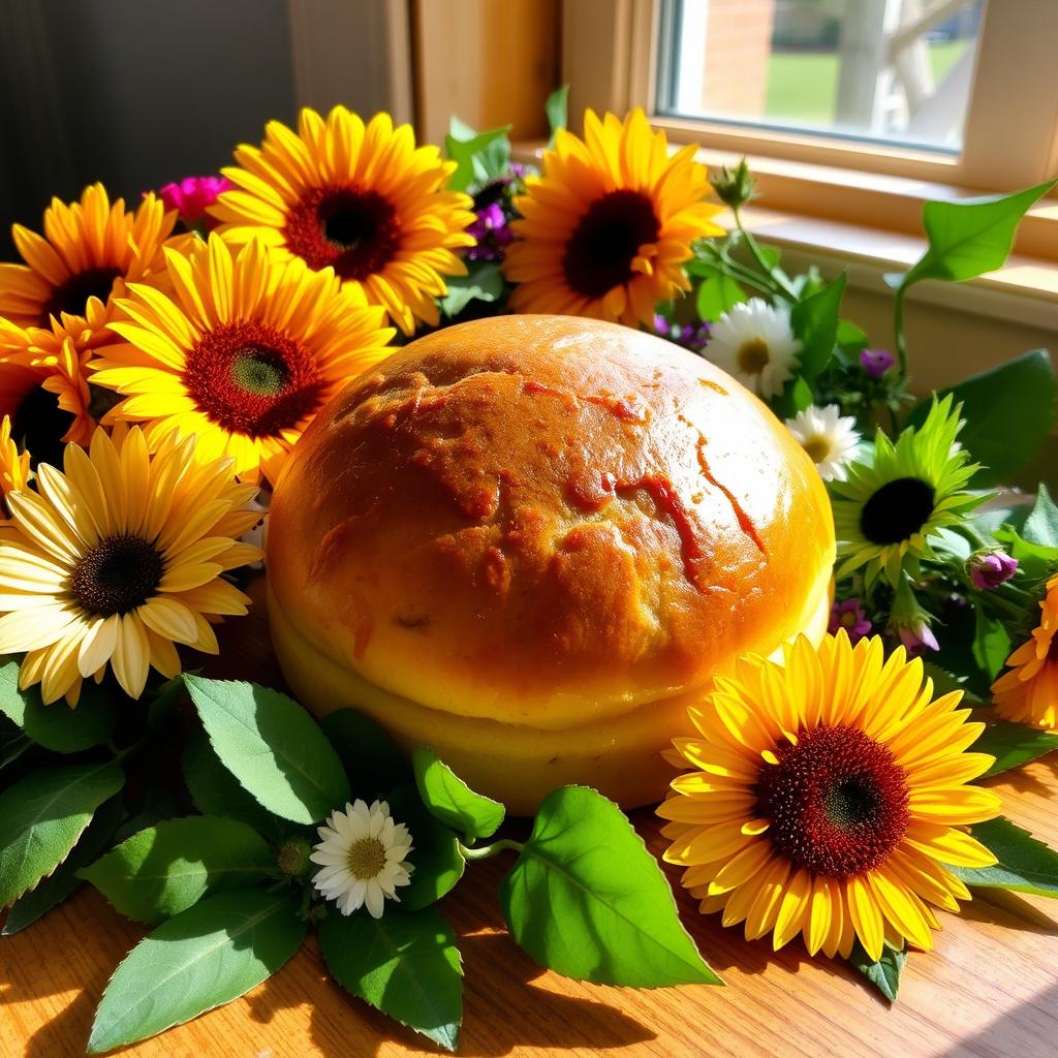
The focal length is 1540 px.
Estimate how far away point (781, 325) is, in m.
0.681
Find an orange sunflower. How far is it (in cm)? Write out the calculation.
Pixel: (353, 209)
Endpoints: (235, 153), (466, 268)
Size in the image = sqrt((466 - 235)**2 + (268 - 153)**2) = 258 px
Physical size ~ 11.3 cm
Depth = focal length * physical size / size in the image = 1540 * 11.3 / 258 = 67.4 cm
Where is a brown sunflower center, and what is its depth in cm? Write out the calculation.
Pixel: (834, 801)
Endpoints: (784, 745), (885, 861)
Size in the image = sqrt((885 - 784)**2 + (861 - 745)**2) = 154 px
Physical size ~ 4.8 cm
Depth = focal length * physical size / size in the image = 1540 * 4.8 / 154 = 48.0 cm
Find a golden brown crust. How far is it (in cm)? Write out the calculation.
Pixel: (547, 523)
Endpoints: (272, 527), (827, 519)
Size in the image = sqrt((827 - 272)**2 + (527 - 519)**2) = 555 px
Physical size ~ 17.6 cm
Depth = focal length * physical size / size in the image = 1540 * 17.6 / 555 = 48.8 cm
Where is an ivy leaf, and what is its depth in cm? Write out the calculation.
Pixel: (597, 898)
Endpoints: (533, 825), (666, 983)
Size in the image = sqrt((666 - 533)**2 + (983 - 825)**2) = 207 px
Physical size ~ 6.1 cm
Depth = focal length * physical size / size in the image = 1540 * 6.1 / 207 = 45.4 cm
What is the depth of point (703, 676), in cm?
48.7
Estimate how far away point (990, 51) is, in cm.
75.5
